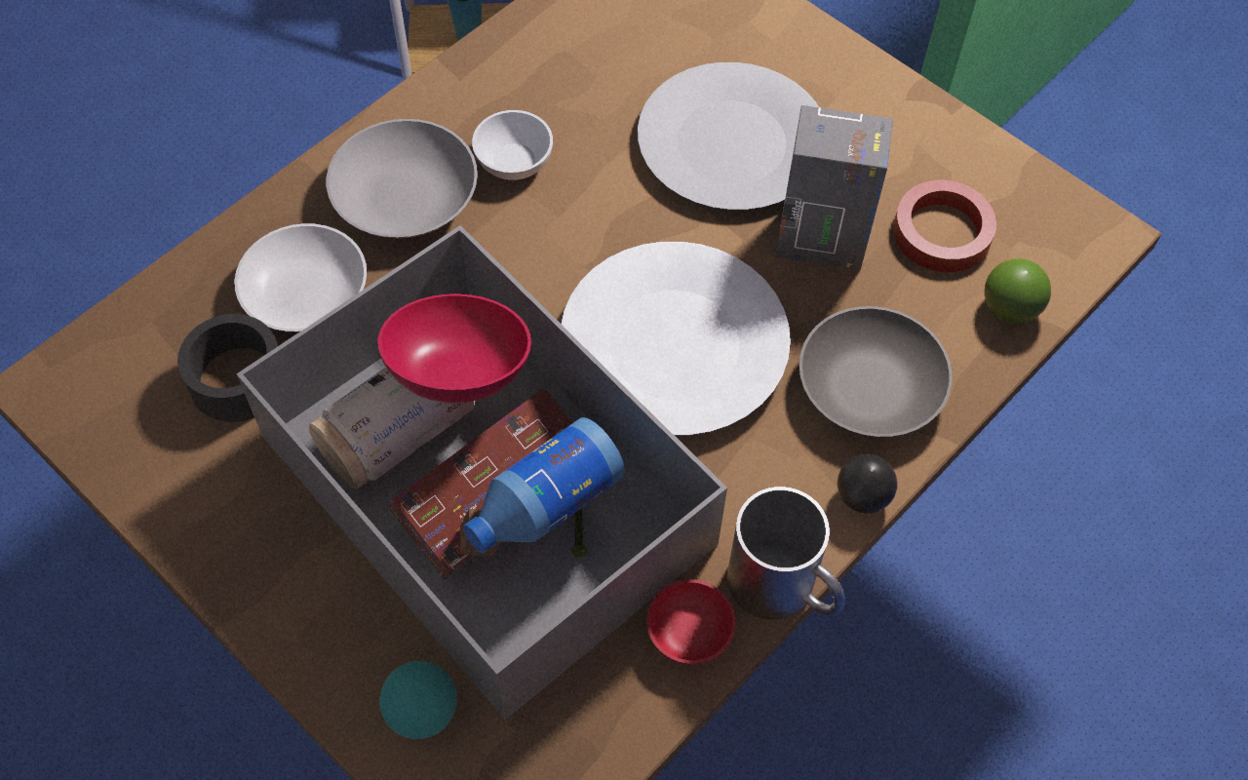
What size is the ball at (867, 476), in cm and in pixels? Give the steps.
True span: about 5.5 cm
Endpoints: (867, 454), (867, 513)
Apparent span = 513 - 454 = 59 px
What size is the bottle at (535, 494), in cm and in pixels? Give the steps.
True span: about 15.4 cm
Endpoints: (469, 541), (612, 441)
Apparent span = sqrt((612 - 469)^2 + (541 - 441)^2) = 174 px
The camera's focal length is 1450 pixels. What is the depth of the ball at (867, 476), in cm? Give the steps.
Depth = focal length * true span / apparent span = 1450 * 5.5 / 59 = 135.2 cm
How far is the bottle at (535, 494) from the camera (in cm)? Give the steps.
Depth = focal length * true span / apparent span = 1450 * 15.4 / 174 = 128.3 cm
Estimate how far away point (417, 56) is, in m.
2.609
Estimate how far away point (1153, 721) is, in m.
2.008
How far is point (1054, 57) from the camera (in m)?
2.528
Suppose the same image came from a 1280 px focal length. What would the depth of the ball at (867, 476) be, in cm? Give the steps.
Depth = focal length * true span / apparent span = 1280 * 5.5 / 59 = 119.3 cm
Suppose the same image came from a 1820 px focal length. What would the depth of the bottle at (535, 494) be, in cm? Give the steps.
Depth = focal length * true span / apparent span = 1820 * 15.4 / 174 = 161.1 cm
